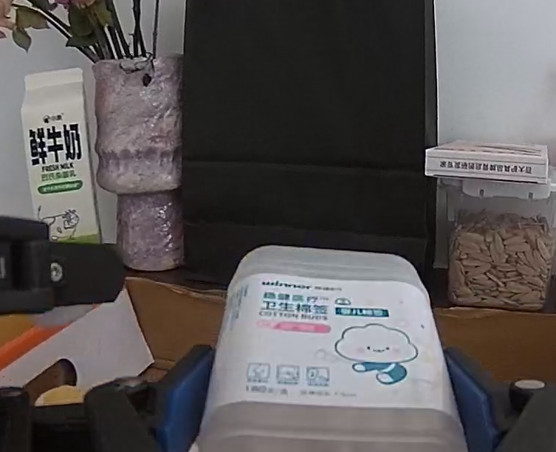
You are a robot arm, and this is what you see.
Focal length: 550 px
Prompt: Measure how much further back the point at [7, 128] is relative to the point at [529, 172].
A: 86.6 cm
B: 41.8 cm
Response: B

Prompt: At what distance from the camera does the translucent cotton-bud box near [333, 360] appear?
A: 12.0 cm
B: 3.1 cm
C: 1.6 cm
D: 6.1 cm
Response: A

Prompt: What depth does the camera see the point at [543, 275] at?
A: 24.8 cm
B: 45.4 cm
C: 13.5 cm
Response: B

Prompt: What is the depth separation between the point at [520, 238] and the point at [15, 32], the farther of the two?
A: 15.2 cm
B: 8.2 cm
C: 28.1 cm
D: 52.1 cm
Response: B

Prompt: Please tell me the depth of the point at [385, 332] as seen from the camera.
A: 6.1 cm
B: 2.9 cm
C: 12.9 cm
D: 27.2 cm
Response: C

Prompt: What's the depth of the point at [334, 437] in this frame?
A: 55.7 cm
B: 10.5 cm
C: 18.3 cm
D: 31.9 cm
Response: B

Prompt: What's the straight distance from the point at [385, 332] over to the translucent cotton-bud box near [333, 360]?
Response: 1.7 cm

